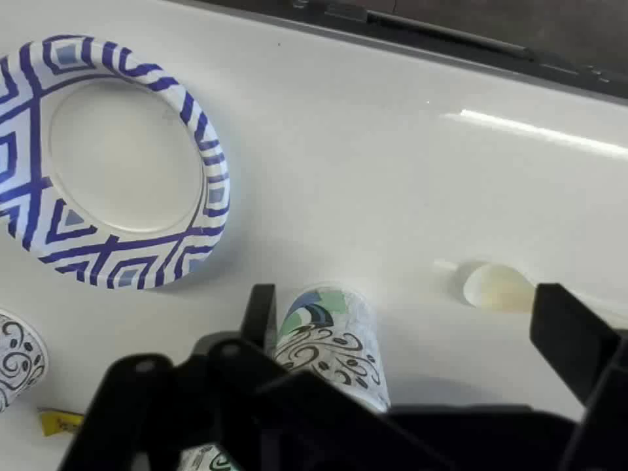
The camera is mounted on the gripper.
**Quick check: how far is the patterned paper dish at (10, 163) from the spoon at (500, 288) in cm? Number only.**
31.6

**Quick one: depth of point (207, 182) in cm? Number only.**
27.2

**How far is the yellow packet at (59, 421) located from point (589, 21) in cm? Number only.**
105.1

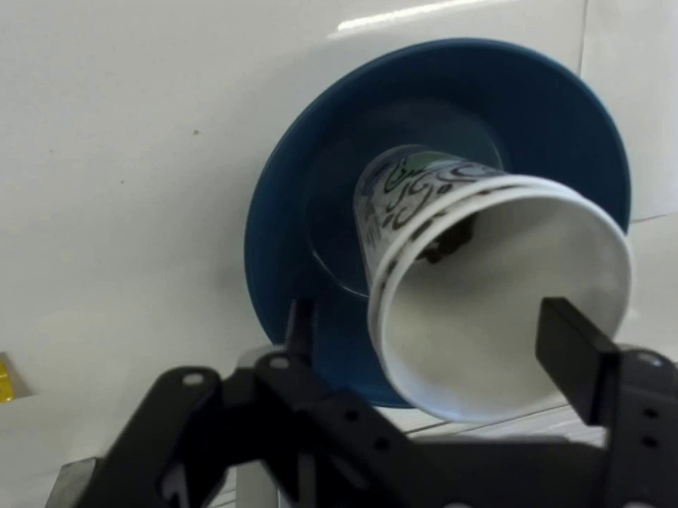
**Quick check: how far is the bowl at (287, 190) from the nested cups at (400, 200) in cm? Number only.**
7.2

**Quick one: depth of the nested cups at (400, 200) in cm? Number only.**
18.9

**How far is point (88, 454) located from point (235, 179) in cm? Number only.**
20.8

